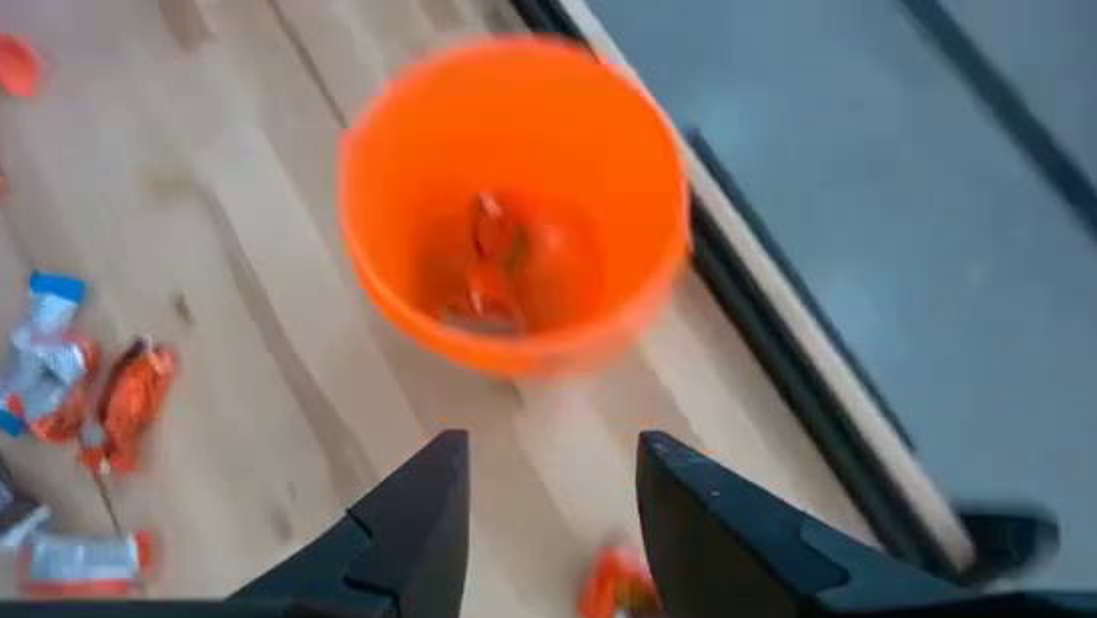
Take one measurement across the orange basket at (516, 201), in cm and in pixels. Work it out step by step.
Actual size: about 14.6 cm
Opposite edges: (337, 206), (686, 206)
Apparent size = 686 - 337 = 349 px
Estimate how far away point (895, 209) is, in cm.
129.5
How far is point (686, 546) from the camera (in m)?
0.08
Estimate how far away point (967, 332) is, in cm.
123.0
